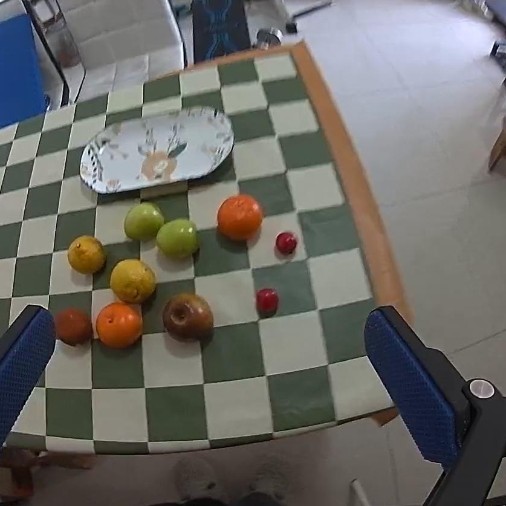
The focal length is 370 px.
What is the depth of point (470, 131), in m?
1.447
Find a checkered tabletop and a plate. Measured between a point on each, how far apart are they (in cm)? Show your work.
Checkered tabletop: pixel (273, 372), depth ≈ 46.5 cm
Plate: pixel (158, 151), depth ≈ 68.0 cm
Offset across the image ≈ 37.1 cm
Depth offset = 68.0 - 46.5 = 21.5 cm
Total distance = sqrt(offset across the image^2 + depth offset^2) = sqrt(37.1^2 + 21.5^2) = 42.9 cm
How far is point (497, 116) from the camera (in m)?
1.468
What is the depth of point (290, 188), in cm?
60.8
